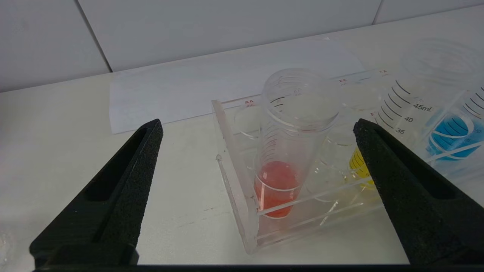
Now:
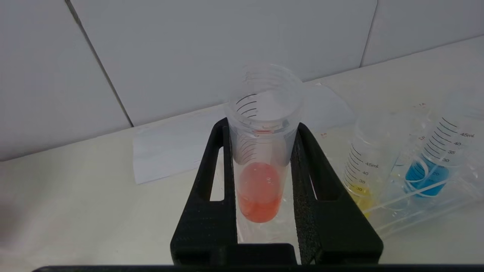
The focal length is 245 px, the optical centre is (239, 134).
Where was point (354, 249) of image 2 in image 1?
on the gripper
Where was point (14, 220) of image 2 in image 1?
out of view
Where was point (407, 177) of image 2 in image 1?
[434, 138]
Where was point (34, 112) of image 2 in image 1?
out of view
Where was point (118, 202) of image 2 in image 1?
[88, 154]
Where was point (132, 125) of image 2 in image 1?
[111, 70]
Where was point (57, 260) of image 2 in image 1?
[9, 217]
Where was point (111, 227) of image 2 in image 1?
[79, 182]
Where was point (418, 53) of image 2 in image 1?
[436, 15]
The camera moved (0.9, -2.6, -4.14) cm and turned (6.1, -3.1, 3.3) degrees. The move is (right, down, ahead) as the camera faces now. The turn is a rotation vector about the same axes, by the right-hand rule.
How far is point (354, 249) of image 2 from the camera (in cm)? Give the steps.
Match in image 1: it moves with the camera, so can't triangulate
Depth by eye ≈ 6.3 cm
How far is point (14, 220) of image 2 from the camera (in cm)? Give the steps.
Match in image 1: out of view, so can't triangulate
Depth by eye ≈ 27.1 cm
